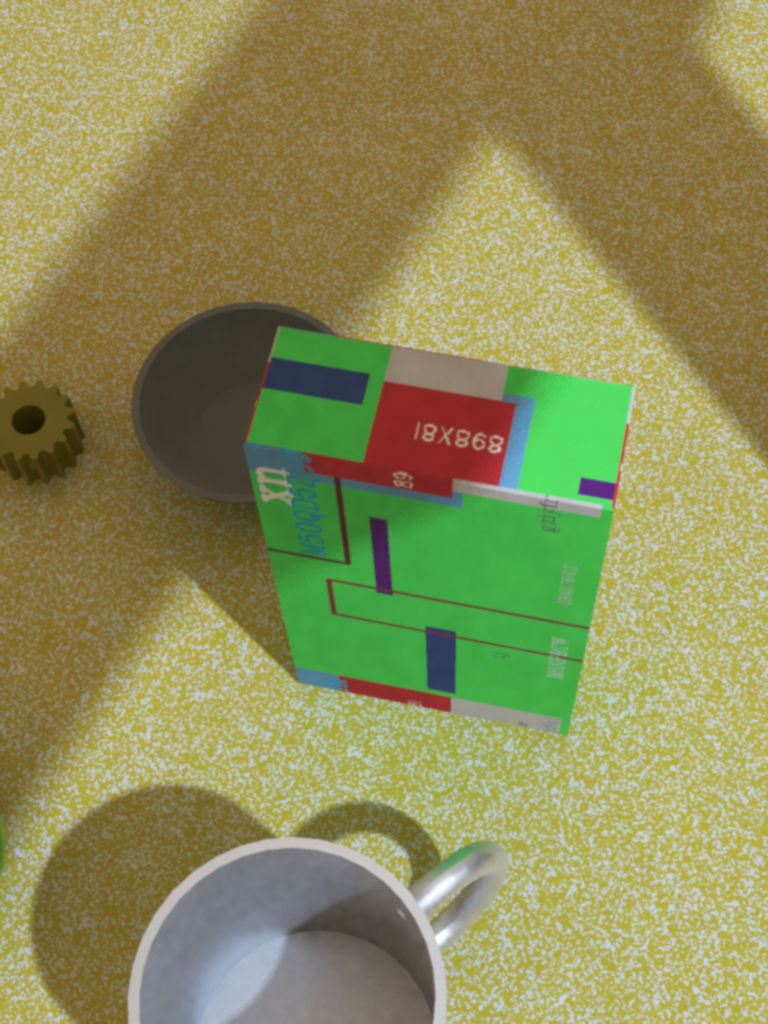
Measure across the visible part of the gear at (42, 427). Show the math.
Real size: about 3.9 cm
Edges: (42, 381), (42, 481)
Size in pixels = 481 - 381 = 100 px
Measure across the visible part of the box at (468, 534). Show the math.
Real size: about 9.9 cm
Edges: (255, 493), (603, 561)
Size in pixels = sqrt((603 - 255)^2 + (561 - 493)^2) = 355 px
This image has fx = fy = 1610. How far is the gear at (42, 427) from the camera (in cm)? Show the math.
Depth = focal length * real size / size in pixels = 1610 * 3.9 / 100 = 62.8 cm
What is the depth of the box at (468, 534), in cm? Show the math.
Depth = focal length * real size / size in pixels = 1610 * 9.9 / 355 = 44.9 cm
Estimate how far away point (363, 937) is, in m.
0.54
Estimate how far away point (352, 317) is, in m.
0.66
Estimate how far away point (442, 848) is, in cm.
55.8
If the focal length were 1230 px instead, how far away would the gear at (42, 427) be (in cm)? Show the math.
Depth = focal length * real size / size in pixels = 1230 * 3.9 / 100 = 48.0 cm
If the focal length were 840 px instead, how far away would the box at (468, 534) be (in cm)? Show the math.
Depth = focal length * real size / size in pixels = 840 * 9.9 / 355 = 23.4 cm
